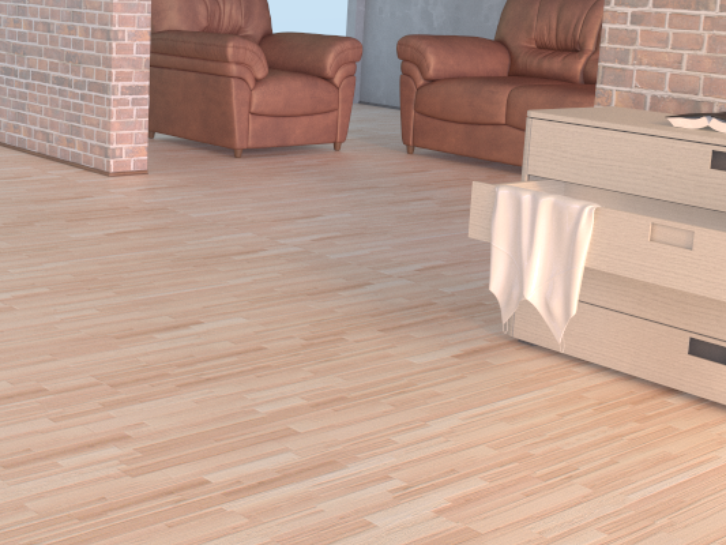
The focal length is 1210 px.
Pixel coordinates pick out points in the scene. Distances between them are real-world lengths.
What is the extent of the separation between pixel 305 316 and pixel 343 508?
4.06 feet

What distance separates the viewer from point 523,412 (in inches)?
106

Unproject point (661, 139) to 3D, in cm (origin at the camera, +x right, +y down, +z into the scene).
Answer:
(69, -31, 281)

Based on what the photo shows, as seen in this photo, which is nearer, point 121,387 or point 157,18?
point 121,387

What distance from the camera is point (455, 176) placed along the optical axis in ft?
19.7

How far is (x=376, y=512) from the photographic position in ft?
7.00

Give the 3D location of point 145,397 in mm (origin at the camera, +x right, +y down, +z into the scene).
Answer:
(-475, 271, 2626)

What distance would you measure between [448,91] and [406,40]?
426mm

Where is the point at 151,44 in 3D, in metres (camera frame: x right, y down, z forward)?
(-1.13, -1.23, 6.41)

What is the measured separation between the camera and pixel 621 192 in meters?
2.91

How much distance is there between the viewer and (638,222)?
263 centimetres

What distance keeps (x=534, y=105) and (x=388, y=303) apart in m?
2.73

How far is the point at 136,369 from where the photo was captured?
9.18ft

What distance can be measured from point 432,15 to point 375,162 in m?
2.82

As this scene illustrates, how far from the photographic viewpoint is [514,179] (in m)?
6.03

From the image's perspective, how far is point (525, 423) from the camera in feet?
8.62

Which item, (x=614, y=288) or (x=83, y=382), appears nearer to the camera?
(x=83, y=382)

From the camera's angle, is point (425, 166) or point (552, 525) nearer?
point (552, 525)

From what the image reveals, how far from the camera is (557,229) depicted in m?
2.78

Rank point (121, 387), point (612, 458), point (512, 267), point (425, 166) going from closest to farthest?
point (612, 458) → point (121, 387) → point (512, 267) → point (425, 166)

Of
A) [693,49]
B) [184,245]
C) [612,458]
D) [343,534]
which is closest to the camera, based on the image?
[343,534]

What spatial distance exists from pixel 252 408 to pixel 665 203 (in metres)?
1.14

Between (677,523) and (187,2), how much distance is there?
16.3 feet
